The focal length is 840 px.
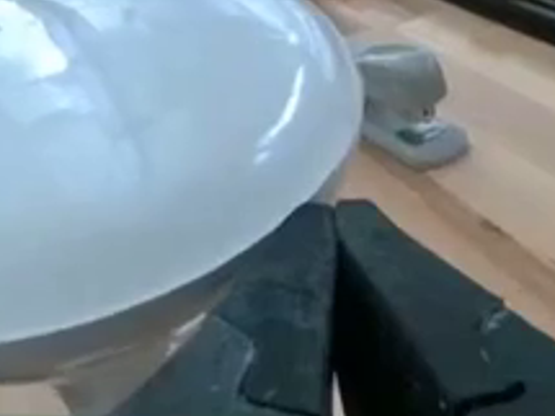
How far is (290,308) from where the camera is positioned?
0.08 metres

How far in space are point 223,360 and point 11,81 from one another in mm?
103

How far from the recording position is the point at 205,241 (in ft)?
0.42

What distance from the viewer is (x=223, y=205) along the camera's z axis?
5.19 inches

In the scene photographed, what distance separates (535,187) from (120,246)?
31.5 centimetres

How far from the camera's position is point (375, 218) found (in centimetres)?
10.0

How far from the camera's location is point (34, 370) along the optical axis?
125 millimetres

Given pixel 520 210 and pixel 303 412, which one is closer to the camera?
pixel 303 412

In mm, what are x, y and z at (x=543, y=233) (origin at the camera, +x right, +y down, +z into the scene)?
(116, 10, 378)

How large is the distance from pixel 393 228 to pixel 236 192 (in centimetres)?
4.1

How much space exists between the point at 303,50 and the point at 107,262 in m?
0.05

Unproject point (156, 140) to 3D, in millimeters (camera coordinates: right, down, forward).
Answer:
(-20, -11, 141)

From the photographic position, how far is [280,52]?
0.15 metres

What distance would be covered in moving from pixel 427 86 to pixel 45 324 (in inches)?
13.12

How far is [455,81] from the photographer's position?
0.51 meters

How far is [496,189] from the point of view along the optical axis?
16.21 inches

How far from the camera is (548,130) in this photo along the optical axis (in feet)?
1.46

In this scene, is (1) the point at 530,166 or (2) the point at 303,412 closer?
(2) the point at 303,412

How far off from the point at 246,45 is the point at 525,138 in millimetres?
318

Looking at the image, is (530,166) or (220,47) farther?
(530,166)

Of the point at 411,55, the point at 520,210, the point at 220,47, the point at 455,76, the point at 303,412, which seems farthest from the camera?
the point at 455,76

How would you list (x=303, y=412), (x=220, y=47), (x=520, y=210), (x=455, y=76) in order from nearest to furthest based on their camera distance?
1. (x=303, y=412)
2. (x=220, y=47)
3. (x=520, y=210)
4. (x=455, y=76)

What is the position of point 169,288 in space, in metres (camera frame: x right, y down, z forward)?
(-0.016, 0.011, 0.125)
